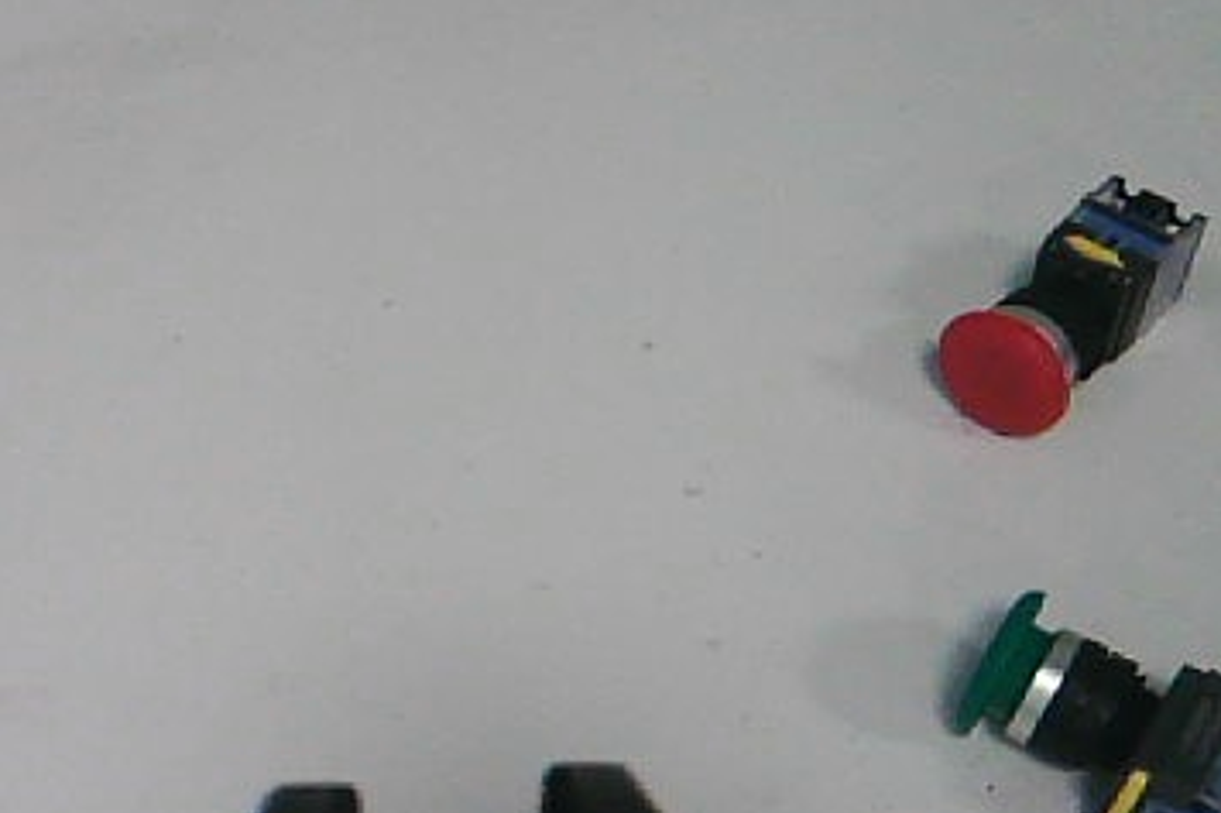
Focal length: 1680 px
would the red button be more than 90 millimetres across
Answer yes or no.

No

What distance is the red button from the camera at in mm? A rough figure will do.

445 millimetres

